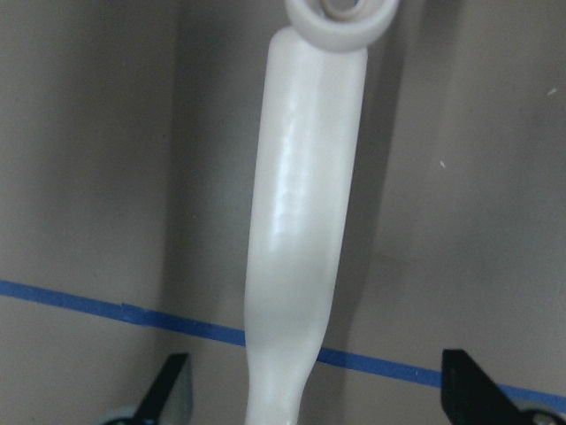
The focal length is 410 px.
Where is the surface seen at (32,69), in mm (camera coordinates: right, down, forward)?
(-134, -74, 213)

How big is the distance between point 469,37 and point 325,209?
111 mm

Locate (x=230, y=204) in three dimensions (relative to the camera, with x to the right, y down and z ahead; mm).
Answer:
(-31, -3, 218)

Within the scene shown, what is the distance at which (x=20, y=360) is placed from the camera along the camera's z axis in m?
0.25

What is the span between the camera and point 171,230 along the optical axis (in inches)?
8.83

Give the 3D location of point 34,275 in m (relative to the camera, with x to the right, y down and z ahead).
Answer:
(-0.148, 0.039, 0.237)

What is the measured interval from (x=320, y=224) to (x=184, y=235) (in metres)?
0.09

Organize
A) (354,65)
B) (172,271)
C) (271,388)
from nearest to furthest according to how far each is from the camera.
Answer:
(354,65), (271,388), (172,271)

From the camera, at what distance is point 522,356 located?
22.1 cm

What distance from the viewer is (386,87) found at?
20.0 centimetres

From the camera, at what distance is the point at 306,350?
17.0 centimetres

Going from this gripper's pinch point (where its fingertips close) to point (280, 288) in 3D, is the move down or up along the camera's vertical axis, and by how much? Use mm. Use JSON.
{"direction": "up", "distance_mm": 28}

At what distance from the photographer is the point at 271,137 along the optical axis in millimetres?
161

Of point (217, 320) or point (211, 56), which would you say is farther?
point (217, 320)

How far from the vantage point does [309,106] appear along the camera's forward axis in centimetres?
15.7

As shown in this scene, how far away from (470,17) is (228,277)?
0.583 feet

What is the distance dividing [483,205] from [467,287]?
0.04 metres

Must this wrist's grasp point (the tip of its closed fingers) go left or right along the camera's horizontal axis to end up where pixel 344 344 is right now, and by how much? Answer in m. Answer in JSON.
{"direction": "right", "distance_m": 0.021}

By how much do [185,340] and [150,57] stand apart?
0.16 meters

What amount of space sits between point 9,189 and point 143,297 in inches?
3.79

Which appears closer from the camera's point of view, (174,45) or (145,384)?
(174,45)

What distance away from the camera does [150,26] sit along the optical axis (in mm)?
204

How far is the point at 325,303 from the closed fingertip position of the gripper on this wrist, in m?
0.02

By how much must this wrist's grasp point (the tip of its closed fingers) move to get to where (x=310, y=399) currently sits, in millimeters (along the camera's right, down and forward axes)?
(2, 50, 78)

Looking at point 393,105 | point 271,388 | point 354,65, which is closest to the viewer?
point 354,65

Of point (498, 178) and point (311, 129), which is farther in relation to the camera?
point (498, 178)

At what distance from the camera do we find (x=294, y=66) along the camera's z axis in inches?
6.08
